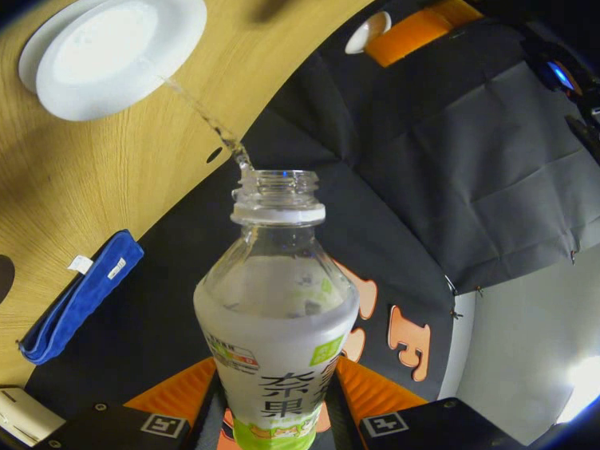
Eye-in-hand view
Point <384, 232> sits 84.7 centimetres from the camera.
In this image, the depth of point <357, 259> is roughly 73.7 centimetres.
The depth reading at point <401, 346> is 72.3 centimetres.
